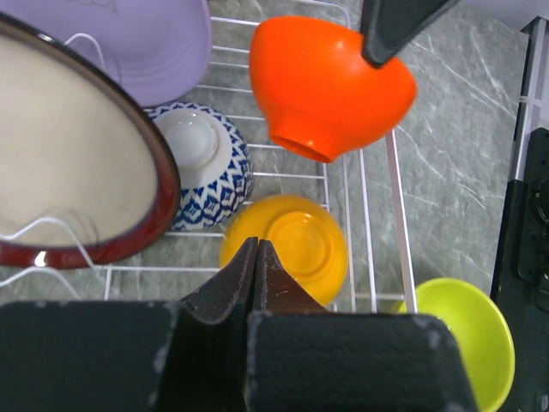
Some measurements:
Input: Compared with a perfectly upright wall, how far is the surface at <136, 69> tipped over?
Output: 25 degrees
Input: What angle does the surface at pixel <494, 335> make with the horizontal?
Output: 60 degrees
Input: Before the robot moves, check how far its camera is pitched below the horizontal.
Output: 71 degrees
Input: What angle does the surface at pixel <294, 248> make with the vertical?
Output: 87 degrees
